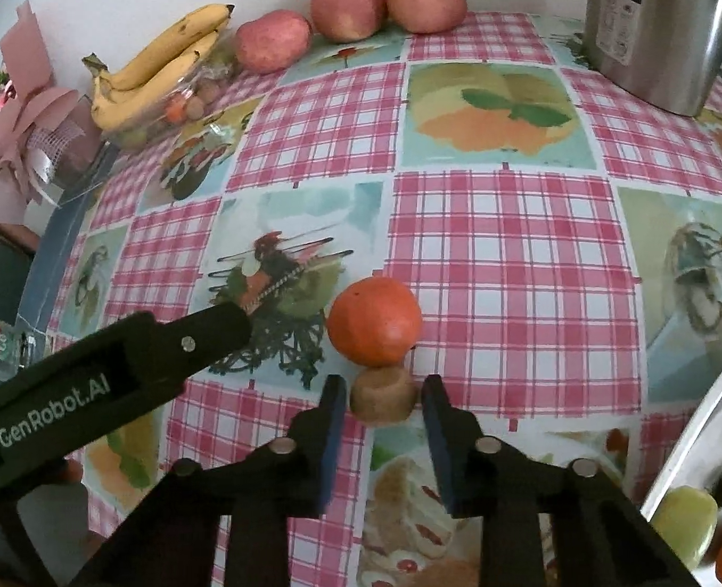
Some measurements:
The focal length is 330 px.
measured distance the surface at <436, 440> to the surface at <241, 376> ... 10.9 centimetres
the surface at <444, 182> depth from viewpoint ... 16.1 centimetres
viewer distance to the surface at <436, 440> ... 8.8 centimetres
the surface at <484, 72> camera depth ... 18.6 centimetres
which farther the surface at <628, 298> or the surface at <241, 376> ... the surface at <241, 376>
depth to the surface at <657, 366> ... 9.8 centimetres
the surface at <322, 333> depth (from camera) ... 15.3 centimetres
